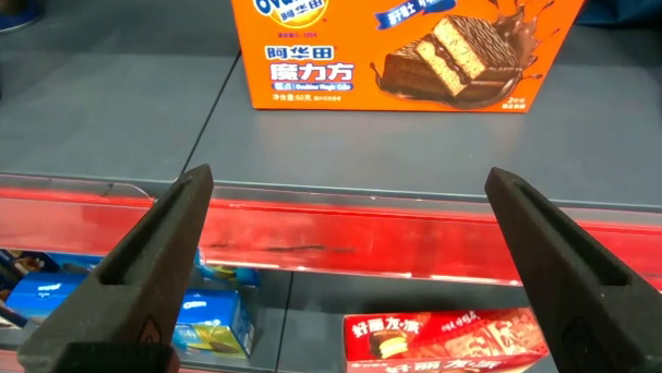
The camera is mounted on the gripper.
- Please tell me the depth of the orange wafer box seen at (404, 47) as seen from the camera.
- about 8.5 inches
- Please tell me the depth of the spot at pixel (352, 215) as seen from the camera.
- about 7.6 inches
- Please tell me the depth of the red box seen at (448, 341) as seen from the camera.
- about 17.8 inches
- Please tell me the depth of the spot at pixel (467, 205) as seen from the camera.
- about 7.6 inches
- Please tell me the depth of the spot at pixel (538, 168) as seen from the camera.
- about 8.4 inches
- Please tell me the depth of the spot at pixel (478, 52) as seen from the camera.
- about 8.4 inches
